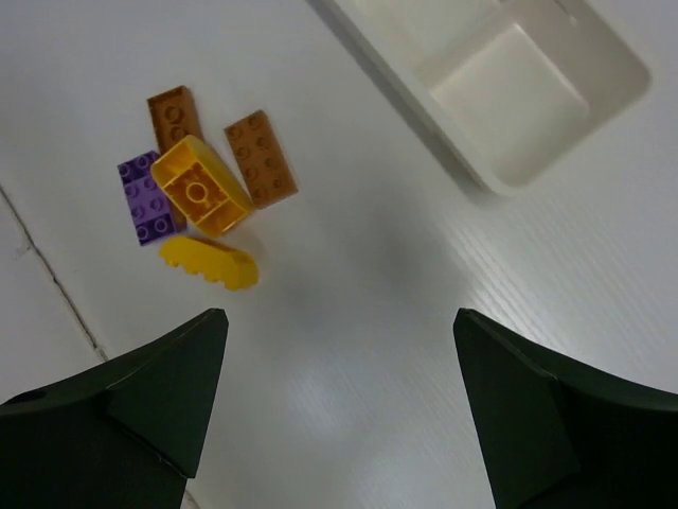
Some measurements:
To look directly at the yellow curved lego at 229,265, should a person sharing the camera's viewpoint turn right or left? Left.
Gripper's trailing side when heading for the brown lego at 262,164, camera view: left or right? Right.
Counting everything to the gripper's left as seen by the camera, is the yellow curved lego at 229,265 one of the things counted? Yes.
